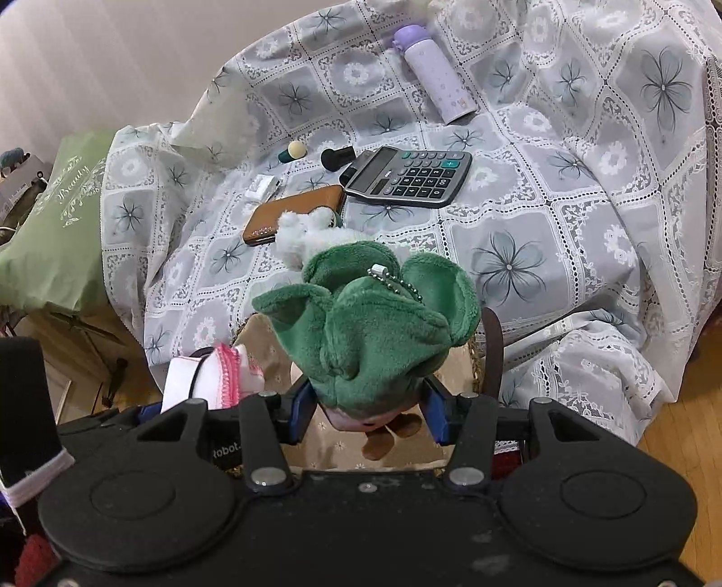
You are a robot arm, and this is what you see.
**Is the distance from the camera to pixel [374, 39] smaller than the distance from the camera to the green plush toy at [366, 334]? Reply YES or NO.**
NO.

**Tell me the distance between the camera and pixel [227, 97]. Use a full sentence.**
Pixel [227, 97] is at a depth of 21.1 inches.

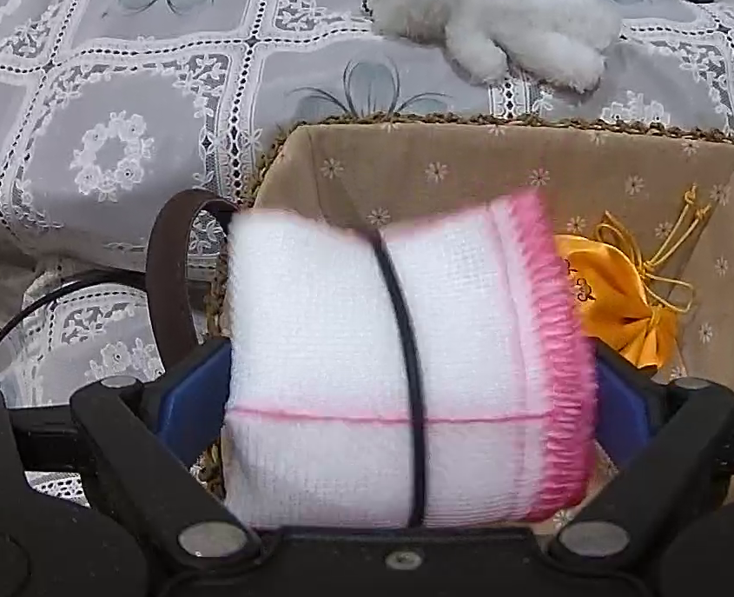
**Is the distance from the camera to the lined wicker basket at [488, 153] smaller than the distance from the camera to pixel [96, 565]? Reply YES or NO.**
NO.

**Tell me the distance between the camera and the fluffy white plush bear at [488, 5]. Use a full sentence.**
The fluffy white plush bear at [488, 5] is at a depth of 10.2 inches.

